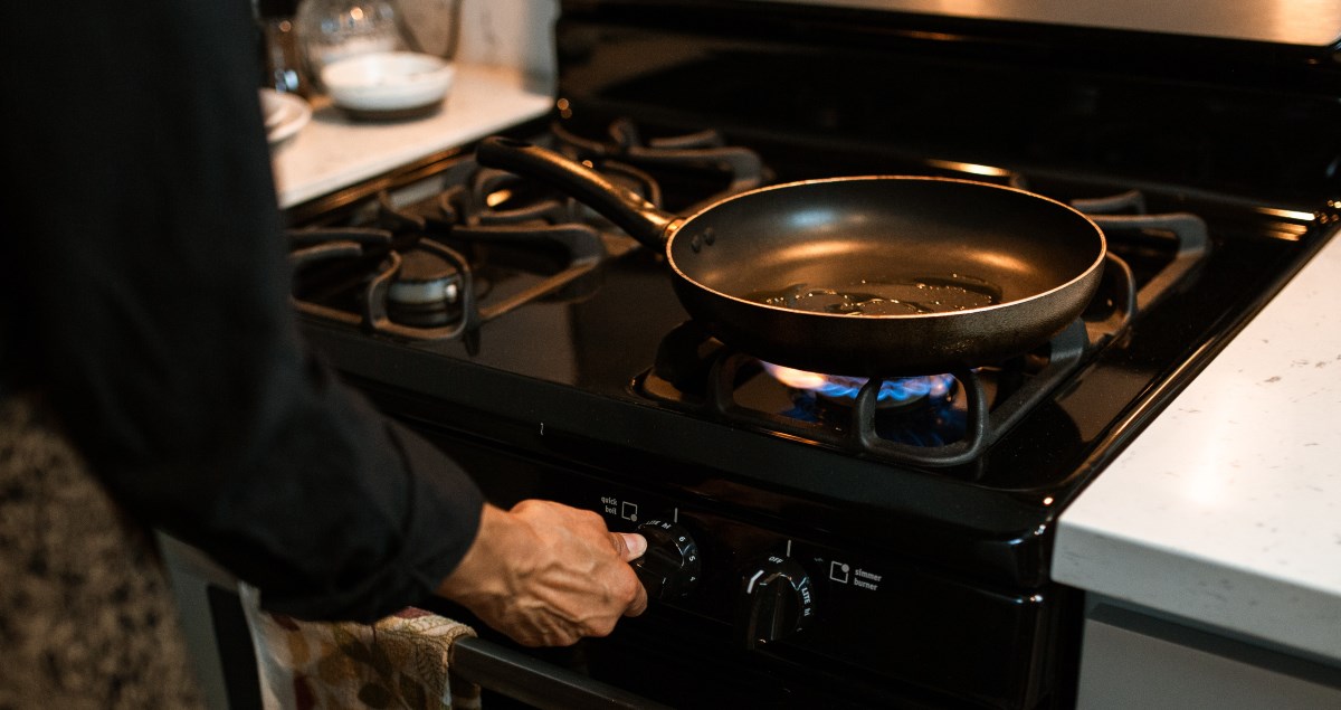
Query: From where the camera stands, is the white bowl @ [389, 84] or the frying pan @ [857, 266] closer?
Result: the frying pan
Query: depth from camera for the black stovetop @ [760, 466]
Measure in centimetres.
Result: 127.5 centimetres
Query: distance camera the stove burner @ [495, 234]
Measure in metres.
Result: 1.599 metres
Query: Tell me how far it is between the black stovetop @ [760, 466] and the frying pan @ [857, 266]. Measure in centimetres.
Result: 26.1 centimetres
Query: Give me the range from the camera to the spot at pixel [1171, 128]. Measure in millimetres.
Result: 1611 millimetres
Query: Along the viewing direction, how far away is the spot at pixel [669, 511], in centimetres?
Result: 131.5 centimetres
